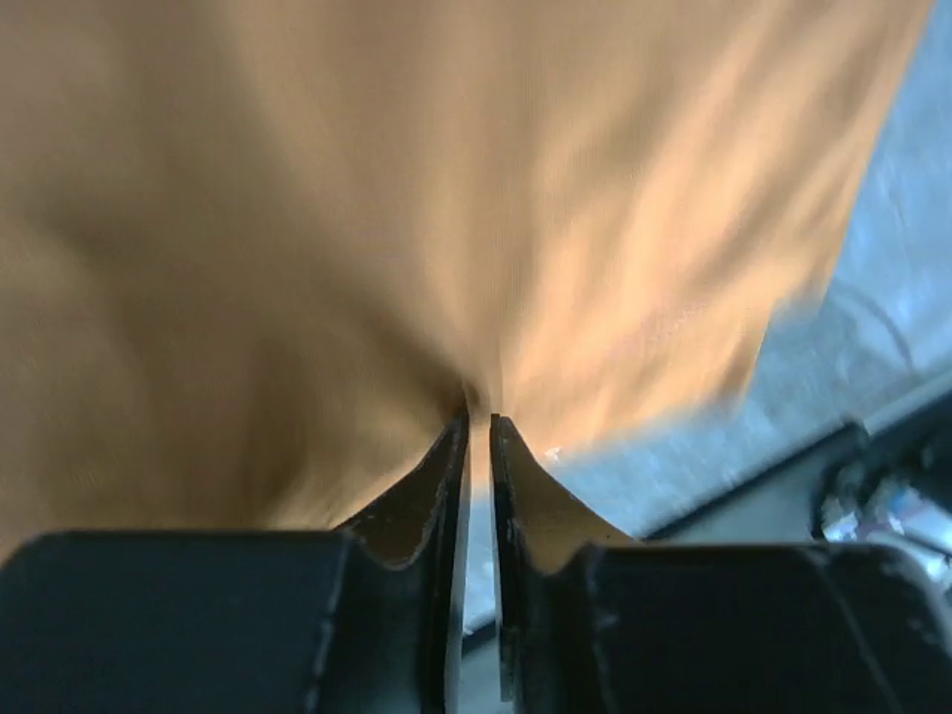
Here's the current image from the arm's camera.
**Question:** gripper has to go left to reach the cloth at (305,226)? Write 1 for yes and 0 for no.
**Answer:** 1

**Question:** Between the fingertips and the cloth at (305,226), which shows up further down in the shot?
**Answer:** the fingertips

